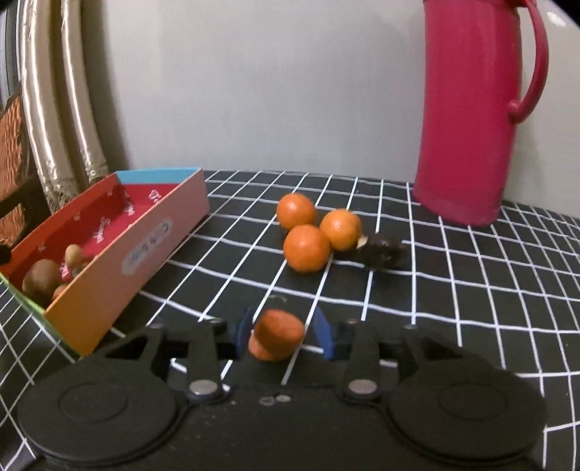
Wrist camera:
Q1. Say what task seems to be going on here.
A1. The gripper seems to be picking up small round fruits, probably to sort them into the box on the left.

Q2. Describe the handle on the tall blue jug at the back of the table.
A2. The tall jug is red, not blue, and it has a curved red handle on its right side.

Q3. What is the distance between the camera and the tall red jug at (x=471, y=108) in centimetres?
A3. 20.7

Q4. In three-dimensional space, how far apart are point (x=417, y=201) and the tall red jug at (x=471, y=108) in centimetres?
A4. 14.9

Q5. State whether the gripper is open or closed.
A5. Open, around a small orange fruit

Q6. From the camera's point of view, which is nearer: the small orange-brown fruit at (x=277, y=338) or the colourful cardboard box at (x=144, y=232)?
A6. small orange-brown fruit

